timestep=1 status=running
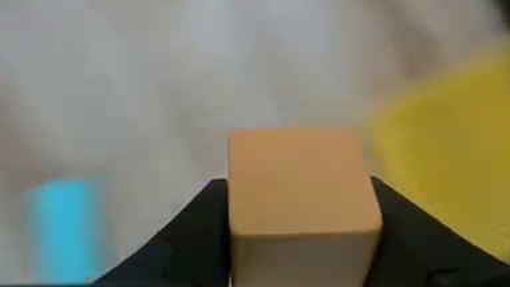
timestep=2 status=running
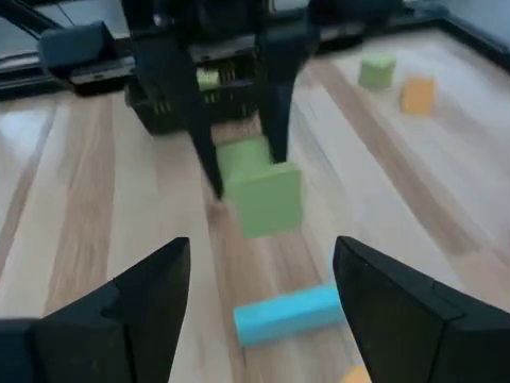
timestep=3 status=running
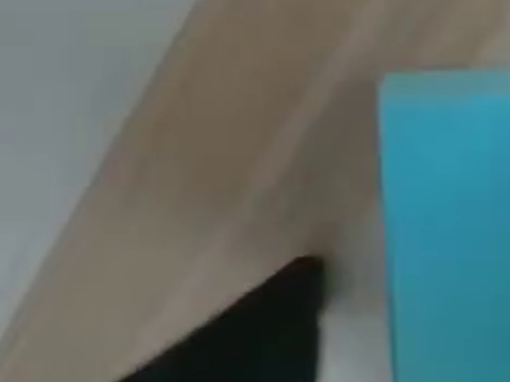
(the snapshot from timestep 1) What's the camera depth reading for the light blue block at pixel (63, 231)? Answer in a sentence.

The light blue block at pixel (63, 231) appears at a camera distance of 242 millimeters.

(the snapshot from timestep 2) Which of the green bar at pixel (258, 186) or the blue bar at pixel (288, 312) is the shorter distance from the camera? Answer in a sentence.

Between the green bar at pixel (258, 186) and the blue bar at pixel (288, 312), the one more in the foreground is the green bar.

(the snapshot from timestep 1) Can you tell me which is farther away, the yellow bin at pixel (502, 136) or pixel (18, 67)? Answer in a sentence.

Between pixel (18, 67) and the yellow bin at pixel (502, 136), the one that lies farther from the camera is the yellow bin at pixel (502, 136).

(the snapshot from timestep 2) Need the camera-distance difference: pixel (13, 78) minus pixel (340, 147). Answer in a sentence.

The extra depth of pixel (13, 78) over pixel (340, 147) is 116 millimeters.

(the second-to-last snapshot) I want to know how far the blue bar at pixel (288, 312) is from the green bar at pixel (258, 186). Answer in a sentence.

The Euclidean distance from the blue bar at pixel (288, 312) to the green bar at pixel (258, 186) measures 98 millimeters.

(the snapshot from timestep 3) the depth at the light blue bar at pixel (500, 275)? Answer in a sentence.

In camera coordinates, the light blue bar at pixel (500, 275) has a depth of 81 millimeters.

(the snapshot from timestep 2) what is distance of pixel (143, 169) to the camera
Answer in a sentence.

The distance between the camera and pixel (143, 169) comes out to 354 millimeters.

